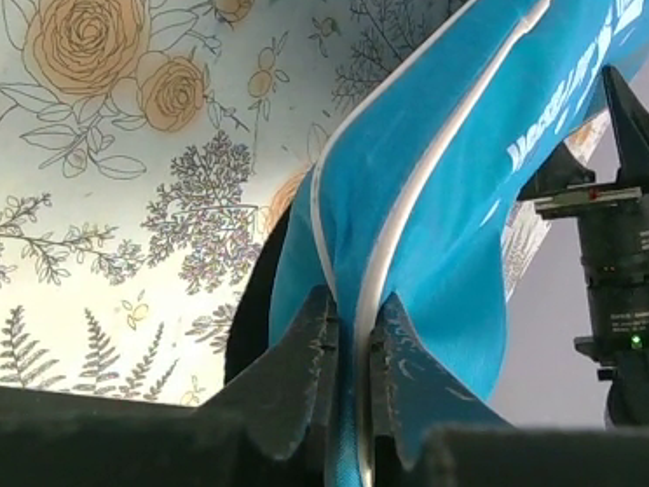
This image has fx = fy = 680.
### The spot at (x=86, y=173) is how far from the camera? No need to be exact. Say it as you would aloud.
Twenty-two centimetres

### i need the depth for the spot at (x=217, y=226)
No need to be exact. Say it as you would aloud.
Twenty-nine centimetres

### Which is farther out, the spot at (x=328, y=130) or the spot at (x=185, y=229)?
The spot at (x=328, y=130)

### Tell me which of the spot at (x=86, y=61) and the spot at (x=248, y=203) is more distant from the lens.
The spot at (x=248, y=203)

